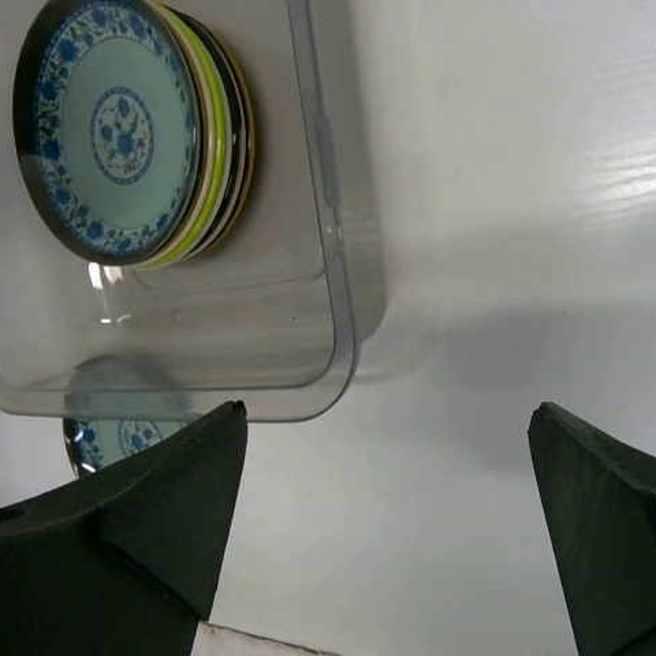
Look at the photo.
The lateral shift required before the jaws line up with the blue plate at (x=107, y=112) is 0.162 m left.
In the gripper's forward direction, the gap from the tips to the blue plate at (x=107, y=112) measures 0.217 m.
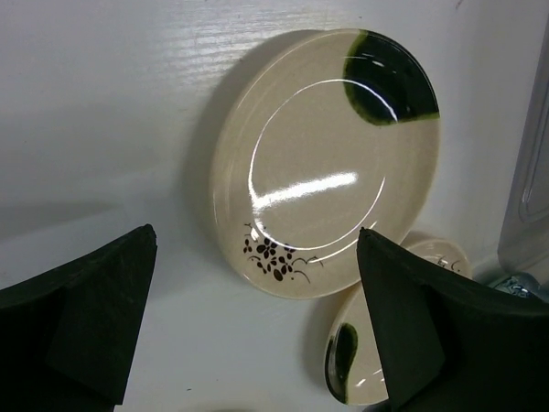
The lateral shift required before the jaws line up with the cream plate at (x=327, y=153) is 0.038 m right.
In the gripper's forward direction, the gap from the tips to the cream plate at (x=327, y=153) measures 0.068 m.
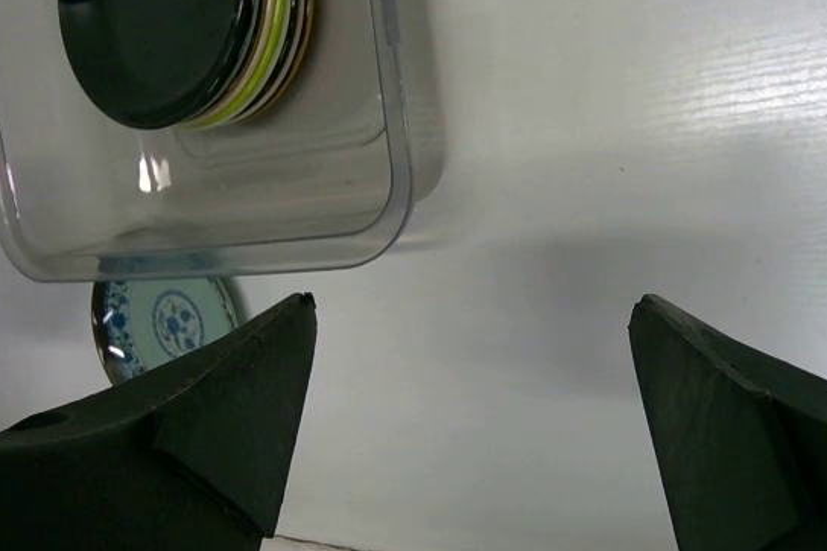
The lateral shift required before the jaws line up with the blue plate at (x=149, y=321) is 0.251 m left.
In the gripper's forward direction, the gap from the tips to the blue plate at (x=149, y=321) measures 0.159 m.
